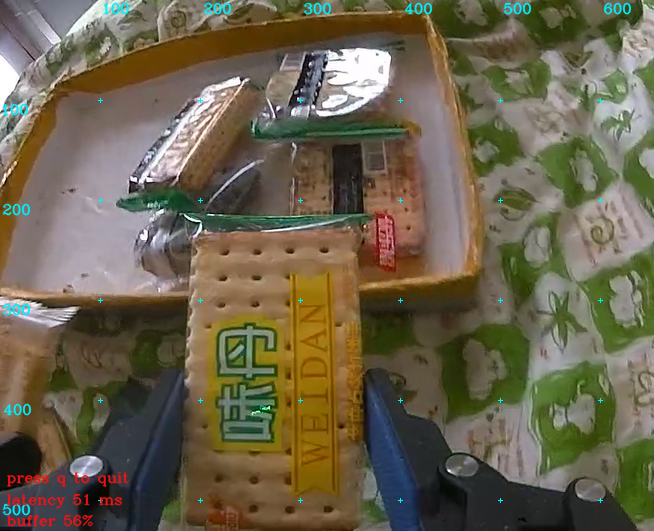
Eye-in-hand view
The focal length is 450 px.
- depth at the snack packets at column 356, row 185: 21 centimetres
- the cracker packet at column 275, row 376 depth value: 11 centimetres
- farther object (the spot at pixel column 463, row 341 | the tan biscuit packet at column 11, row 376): the spot at pixel column 463, row 341
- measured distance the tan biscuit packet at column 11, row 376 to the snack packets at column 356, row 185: 17 centimetres
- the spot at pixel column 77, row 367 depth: 22 centimetres
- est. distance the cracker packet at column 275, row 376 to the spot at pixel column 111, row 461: 5 centimetres
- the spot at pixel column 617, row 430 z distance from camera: 15 centimetres
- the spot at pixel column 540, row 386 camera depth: 15 centimetres
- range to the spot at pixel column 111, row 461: 7 centimetres
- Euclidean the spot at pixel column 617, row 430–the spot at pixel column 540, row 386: 5 centimetres
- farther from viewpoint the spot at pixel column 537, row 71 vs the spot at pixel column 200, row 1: the spot at pixel column 200, row 1
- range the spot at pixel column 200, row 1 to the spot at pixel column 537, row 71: 25 centimetres
